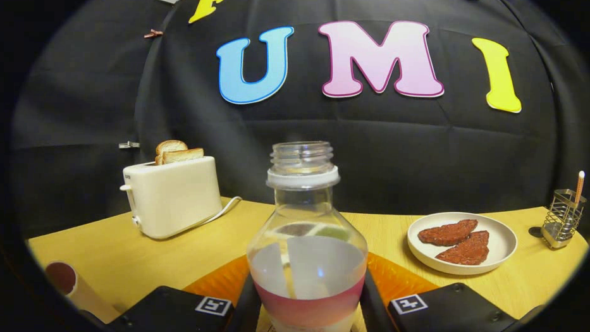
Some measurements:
Which of the spot at <317, 47> and the spot at <202, 75> is at the front, depth-wise?
Answer: spot at <317, 47>
Say the depth of the spot at <433, 34>. Report lengths in centimetres. Digits only.
Answer: 38.0
Report the depth value at the spot at <343, 290>. Report lengths in centimetres. Digits only.
Answer: 7.8
Check if the spot at <188, 224> is closer to camera than the spot at <477, 222>. Yes or no?
Answer: no
Between the spot at <477, 222> and the spot at <188, 224>, what's the distance in centimetres? Digits only.
Answer: 58.0
how far away is the spot at <299, 274> from the camera in this shot
Report lengths in centimetres. Digits only.
Answer: 7.9
